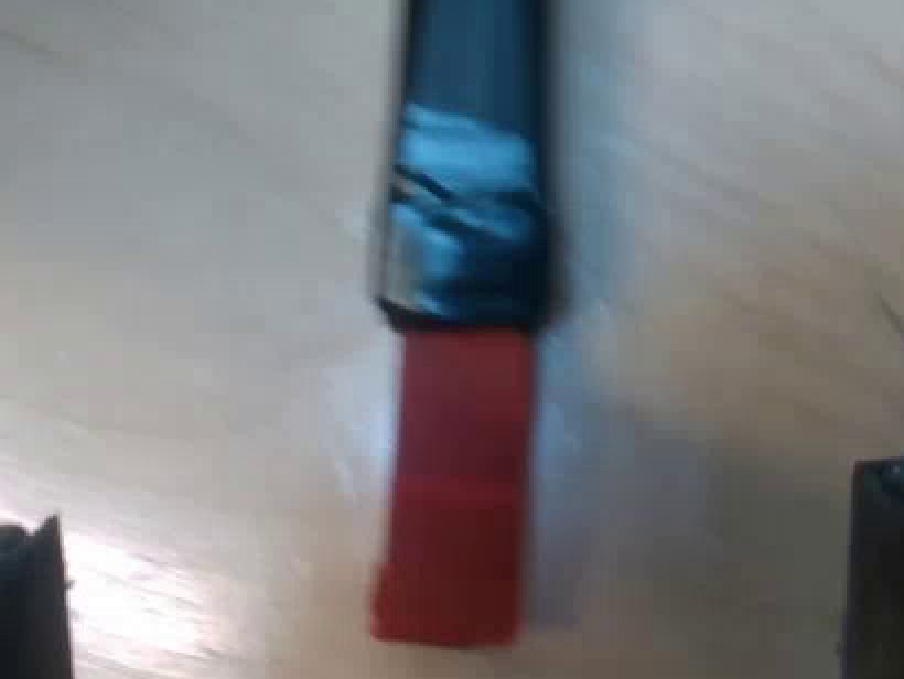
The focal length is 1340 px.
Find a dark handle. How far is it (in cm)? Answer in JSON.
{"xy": [472, 65], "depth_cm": 18.4}
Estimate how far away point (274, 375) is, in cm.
21.6
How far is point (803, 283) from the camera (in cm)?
20.9
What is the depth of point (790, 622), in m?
0.21
